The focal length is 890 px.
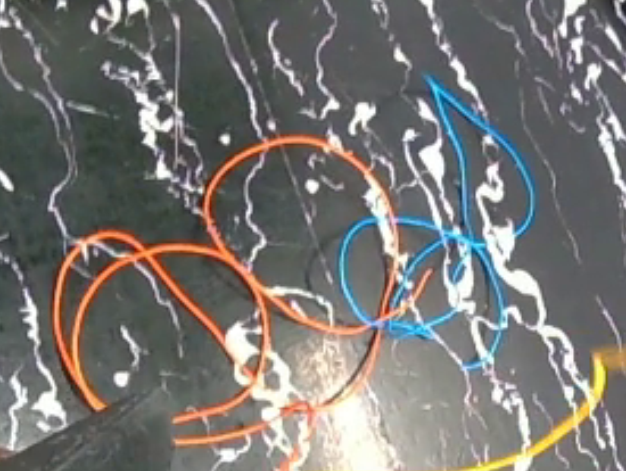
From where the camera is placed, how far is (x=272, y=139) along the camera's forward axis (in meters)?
0.453

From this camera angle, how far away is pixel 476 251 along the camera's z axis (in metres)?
0.495

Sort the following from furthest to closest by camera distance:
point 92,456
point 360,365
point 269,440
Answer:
point 360,365 > point 269,440 > point 92,456

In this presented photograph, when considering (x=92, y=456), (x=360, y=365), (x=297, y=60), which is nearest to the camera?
(x=92, y=456)

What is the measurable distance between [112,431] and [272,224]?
1.047 feet

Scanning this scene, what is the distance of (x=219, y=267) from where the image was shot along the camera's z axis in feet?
1.386

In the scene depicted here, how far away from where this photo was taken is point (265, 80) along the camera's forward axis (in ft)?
1.513

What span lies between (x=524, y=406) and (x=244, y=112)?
0.218 metres

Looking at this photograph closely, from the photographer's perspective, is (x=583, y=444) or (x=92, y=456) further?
(x=583, y=444)

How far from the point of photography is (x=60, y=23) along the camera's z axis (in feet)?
1.378

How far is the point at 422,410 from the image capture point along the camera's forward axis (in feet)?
1.481

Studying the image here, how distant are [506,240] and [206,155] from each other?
0.181 metres

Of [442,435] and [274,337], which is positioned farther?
[442,435]

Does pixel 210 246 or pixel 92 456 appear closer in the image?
pixel 92 456

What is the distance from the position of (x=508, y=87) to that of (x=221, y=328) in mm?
243

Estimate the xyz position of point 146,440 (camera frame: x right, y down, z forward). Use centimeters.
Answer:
(-2.5, 3.1, 13.7)

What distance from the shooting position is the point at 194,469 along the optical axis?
1.286 ft

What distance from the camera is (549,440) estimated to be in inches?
19.06

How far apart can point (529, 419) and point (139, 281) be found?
0.226m

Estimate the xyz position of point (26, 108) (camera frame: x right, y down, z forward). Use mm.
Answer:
(-120, -53, 403)

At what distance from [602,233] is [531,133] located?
7.8cm

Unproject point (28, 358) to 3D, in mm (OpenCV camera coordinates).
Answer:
(-113, 50, 375)

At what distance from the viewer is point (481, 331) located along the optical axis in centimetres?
48.1
